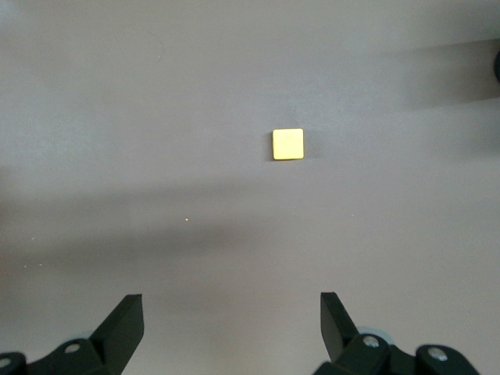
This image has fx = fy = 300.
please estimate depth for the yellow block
Approx. 503mm.
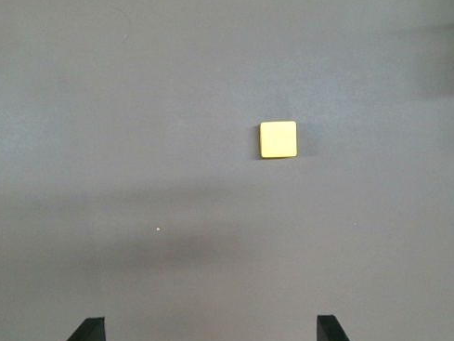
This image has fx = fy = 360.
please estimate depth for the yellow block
Approx. 503mm.
